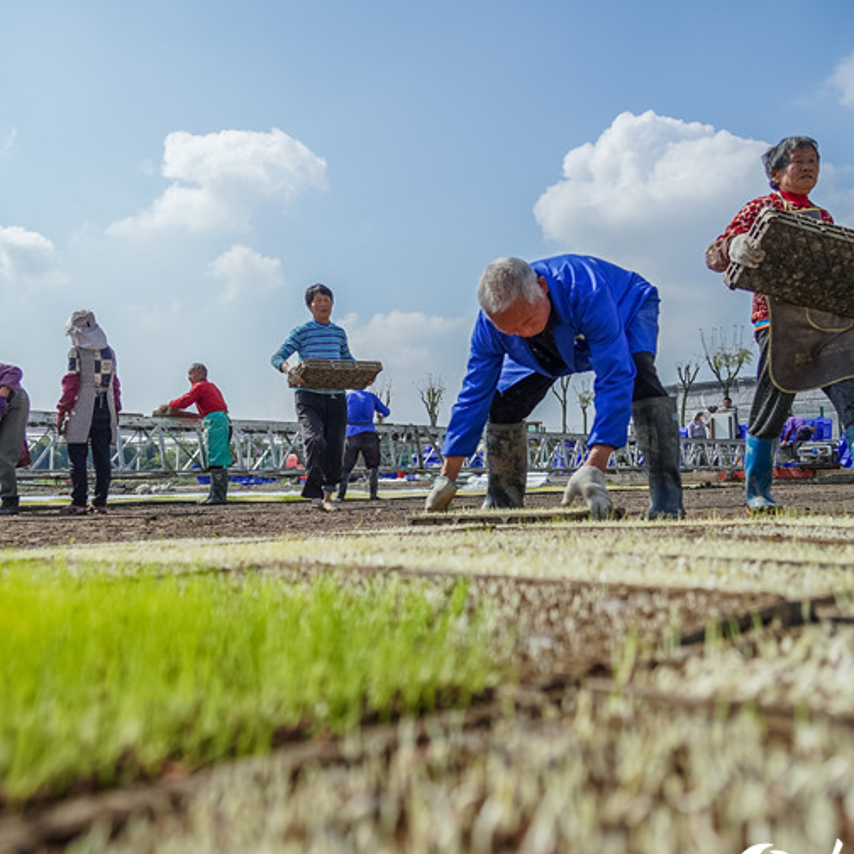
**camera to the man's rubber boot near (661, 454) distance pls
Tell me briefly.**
The range from the camera to the man's rubber boot near (661, 454) is 167.9 in.

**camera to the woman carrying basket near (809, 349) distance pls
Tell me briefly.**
The range from the camera to the woman carrying basket near (809, 349) is 158.3 in.

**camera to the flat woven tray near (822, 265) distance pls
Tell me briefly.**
The range from the camera to the flat woven tray near (822, 265) is 152.4 in.

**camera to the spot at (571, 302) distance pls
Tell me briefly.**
The range from the camera to the spot at (571, 302) is 158.3 in.

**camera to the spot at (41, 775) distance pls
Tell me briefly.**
The range from the camera to the spot at (41, 775) is 47.4 in.

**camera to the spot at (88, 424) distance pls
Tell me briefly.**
The range from the camera to the spot at (88, 424) is 249.7 in.

